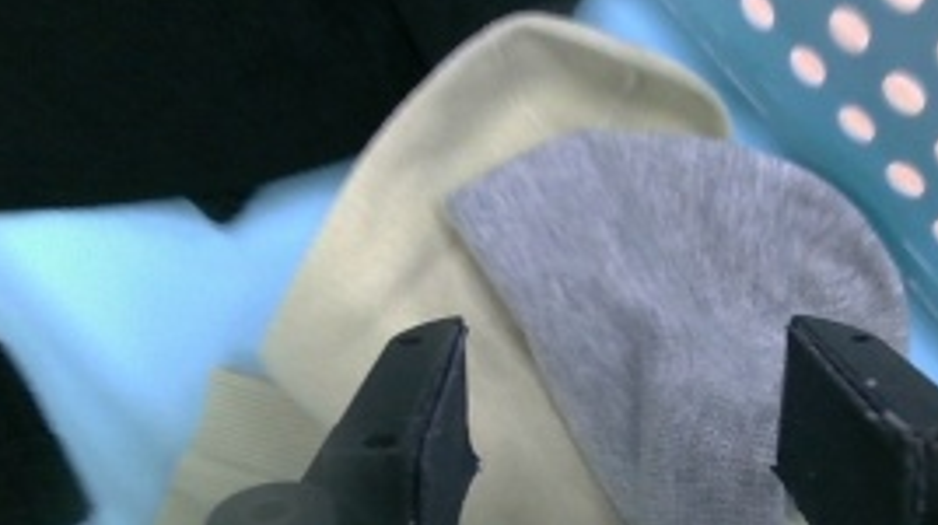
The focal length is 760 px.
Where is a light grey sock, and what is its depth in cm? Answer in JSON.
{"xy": [656, 239], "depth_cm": 14.5}
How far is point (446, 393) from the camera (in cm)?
8.7
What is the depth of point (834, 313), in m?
0.152
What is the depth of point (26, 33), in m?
0.144
